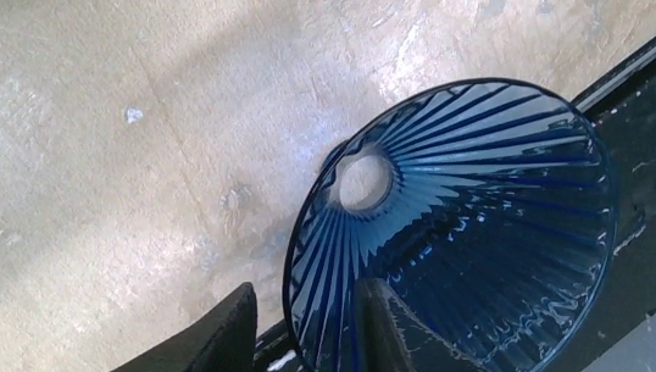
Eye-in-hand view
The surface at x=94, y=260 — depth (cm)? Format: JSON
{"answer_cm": 18.2}
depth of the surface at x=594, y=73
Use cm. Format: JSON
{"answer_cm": 22.0}
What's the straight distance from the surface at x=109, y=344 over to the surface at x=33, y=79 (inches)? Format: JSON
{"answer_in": 3.8}
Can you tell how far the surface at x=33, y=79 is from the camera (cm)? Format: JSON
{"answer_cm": 16.2}
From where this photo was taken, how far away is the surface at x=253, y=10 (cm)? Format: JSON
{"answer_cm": 17.5}
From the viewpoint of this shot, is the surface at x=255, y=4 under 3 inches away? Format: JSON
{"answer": false}
